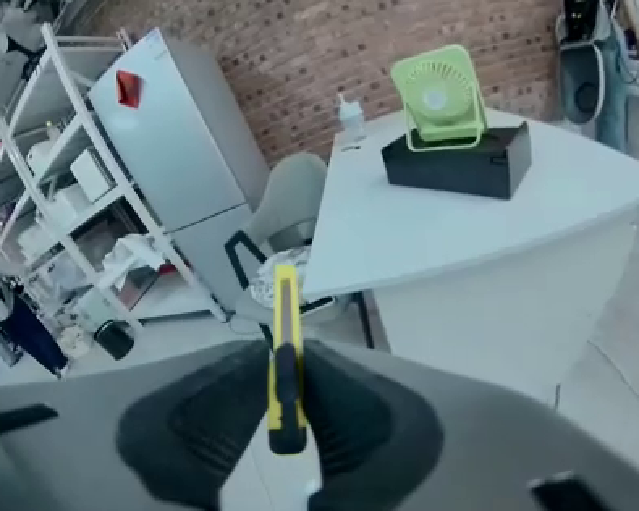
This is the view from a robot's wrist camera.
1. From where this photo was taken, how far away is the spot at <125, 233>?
1789 millimeters
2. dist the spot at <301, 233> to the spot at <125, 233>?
1783 millimeters
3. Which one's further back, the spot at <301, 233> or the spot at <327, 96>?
the spot at <327, 96>
